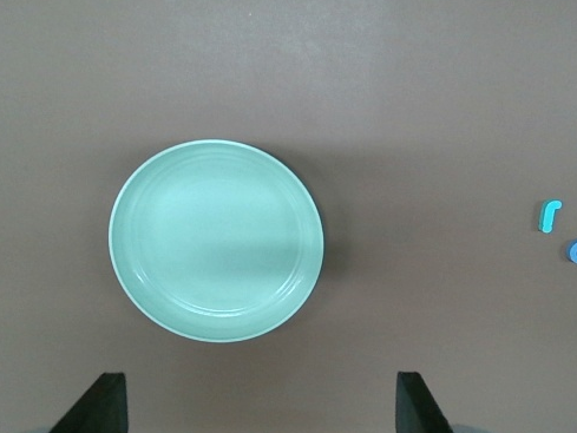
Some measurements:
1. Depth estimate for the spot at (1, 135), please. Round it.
16 in
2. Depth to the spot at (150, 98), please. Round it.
16 in
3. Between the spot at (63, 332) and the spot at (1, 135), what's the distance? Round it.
8 in
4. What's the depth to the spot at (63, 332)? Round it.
19 in
